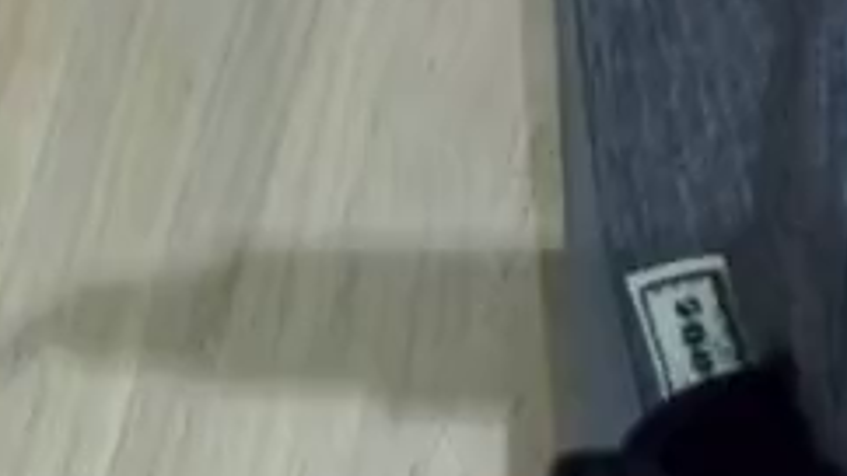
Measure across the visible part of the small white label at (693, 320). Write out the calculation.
Real size ~ 1.4 cm
Opposite edges: (646, 335), (734, 309)
Apparent size = sqrt((734 - 646)**2 + (335 - 309)**2) = 92 px
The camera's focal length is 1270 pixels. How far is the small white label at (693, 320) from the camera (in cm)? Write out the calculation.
Depth = focal length * real size / apparent size = 1270 * 1.4 / 92 = 19.3 cm
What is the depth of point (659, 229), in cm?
19.9
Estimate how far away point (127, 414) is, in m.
0.256
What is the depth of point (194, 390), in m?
0.257
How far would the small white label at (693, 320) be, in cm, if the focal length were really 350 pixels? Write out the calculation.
Depth = focal length * real size / apparent size = 350 * 1.4 / 92 = 5.3 cm
